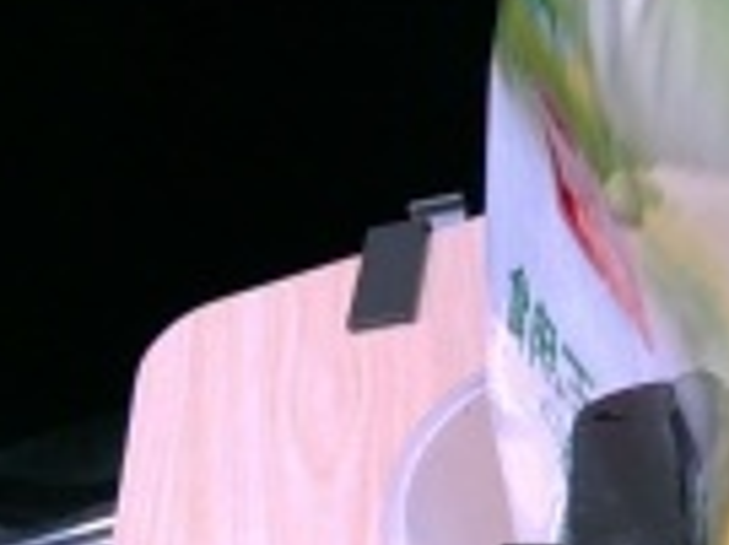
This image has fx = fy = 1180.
The depth at point <423, 331> is 35.4 cm.
The segment joining point <94, 472> and point <251, 310> has a length of 98.4 cm.
Of point <618, 520> and point <94, 472>, nearest the camera position is point <618, 520>.
